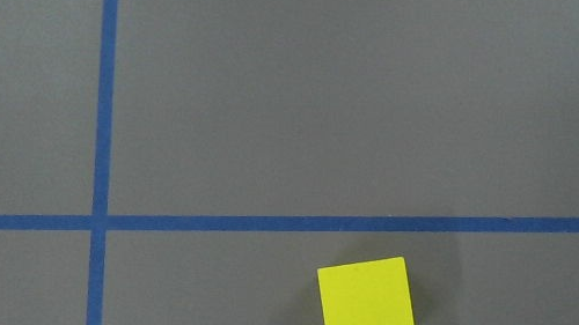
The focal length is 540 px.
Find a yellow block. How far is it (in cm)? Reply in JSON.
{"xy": [366, 301], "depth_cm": 30.6}
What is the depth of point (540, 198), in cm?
35.4
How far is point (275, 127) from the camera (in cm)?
36.1
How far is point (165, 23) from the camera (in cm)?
36.7
